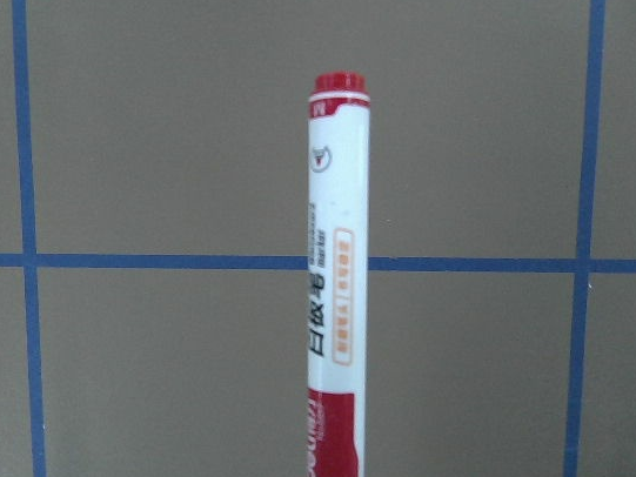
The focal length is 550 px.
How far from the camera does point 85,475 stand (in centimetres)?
41.1

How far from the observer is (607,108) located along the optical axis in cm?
38.5

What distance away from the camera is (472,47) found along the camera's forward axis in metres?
0.380

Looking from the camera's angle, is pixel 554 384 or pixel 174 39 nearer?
pixel 174 39

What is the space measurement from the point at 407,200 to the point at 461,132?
2.34 inches

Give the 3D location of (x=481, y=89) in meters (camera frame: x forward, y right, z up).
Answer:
(0.383, 0.112, 0.102)

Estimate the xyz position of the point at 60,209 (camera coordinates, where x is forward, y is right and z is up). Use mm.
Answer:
(390, -187, 21)

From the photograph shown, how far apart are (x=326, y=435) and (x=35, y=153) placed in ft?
1.144

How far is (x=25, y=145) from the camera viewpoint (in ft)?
1.263

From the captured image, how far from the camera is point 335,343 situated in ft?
0.404

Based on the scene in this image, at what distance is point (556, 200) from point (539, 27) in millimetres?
118

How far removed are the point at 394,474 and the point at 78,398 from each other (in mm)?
246

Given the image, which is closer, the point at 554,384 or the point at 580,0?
the point at 580,0

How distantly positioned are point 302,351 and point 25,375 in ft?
0.693

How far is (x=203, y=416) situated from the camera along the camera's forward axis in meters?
0.406

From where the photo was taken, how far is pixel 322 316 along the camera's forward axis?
12.4cm

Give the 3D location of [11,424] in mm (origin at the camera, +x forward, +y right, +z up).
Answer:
(406, -236, -143)

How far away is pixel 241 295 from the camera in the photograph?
0.397m

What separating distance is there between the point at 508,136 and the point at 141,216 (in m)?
0.265

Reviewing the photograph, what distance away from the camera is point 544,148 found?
38.7 centimetres
